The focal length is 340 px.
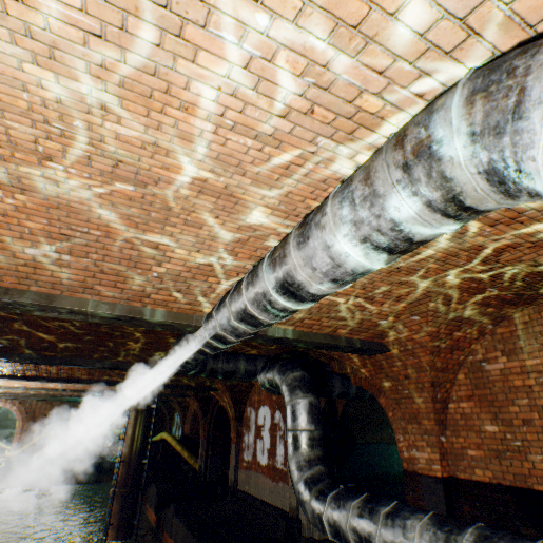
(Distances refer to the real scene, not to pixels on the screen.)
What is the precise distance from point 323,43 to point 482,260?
3.17 meters

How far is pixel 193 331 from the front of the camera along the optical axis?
16.2ft

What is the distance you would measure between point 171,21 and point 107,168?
1.34 m

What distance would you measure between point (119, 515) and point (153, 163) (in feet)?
52.2

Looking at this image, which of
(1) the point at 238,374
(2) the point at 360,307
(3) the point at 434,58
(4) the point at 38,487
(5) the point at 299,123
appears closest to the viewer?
(3) the point at 434,58

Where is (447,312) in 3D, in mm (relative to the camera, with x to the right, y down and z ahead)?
(2620, 613, 4895)

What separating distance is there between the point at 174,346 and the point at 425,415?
4.72 meters

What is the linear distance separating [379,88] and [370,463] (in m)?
18.2

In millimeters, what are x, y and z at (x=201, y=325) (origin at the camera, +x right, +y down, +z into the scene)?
(-944, 740, 4647)

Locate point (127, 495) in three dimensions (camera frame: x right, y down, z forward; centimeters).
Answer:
(-574, 893, 1356)

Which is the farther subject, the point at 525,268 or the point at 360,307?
the point at 360,307

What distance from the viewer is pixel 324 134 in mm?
2043

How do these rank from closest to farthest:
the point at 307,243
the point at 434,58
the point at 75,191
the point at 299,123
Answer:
1. the point at 434,58
2. the point at 299,123
3. the point at 307,243
4. the point at 75,191

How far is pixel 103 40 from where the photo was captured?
1.61m

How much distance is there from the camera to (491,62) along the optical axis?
134 centimetres

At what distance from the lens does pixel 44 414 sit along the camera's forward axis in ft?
89.6

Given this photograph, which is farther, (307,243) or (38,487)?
(38,487)

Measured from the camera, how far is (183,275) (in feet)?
12.9

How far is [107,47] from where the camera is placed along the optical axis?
1646 mm

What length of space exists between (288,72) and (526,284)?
4269 millimetres

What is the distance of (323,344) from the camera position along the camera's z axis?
5.54m

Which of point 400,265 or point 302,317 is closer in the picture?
point 400,265

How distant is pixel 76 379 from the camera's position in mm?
12264
